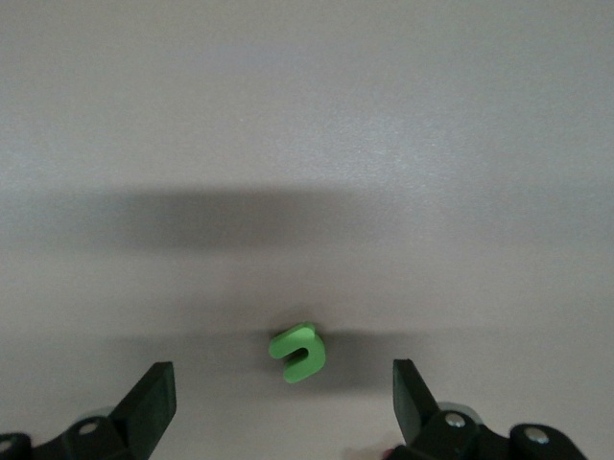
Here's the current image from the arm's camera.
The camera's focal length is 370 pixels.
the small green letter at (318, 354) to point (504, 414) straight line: 0.102 m.
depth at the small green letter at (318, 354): 0.177 m.
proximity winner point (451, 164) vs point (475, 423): Point (475, 423).
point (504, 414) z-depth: 0.188 m.
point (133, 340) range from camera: 0.184 m.
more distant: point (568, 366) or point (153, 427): Point (568, 366).
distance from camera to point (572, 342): 0.183 m.
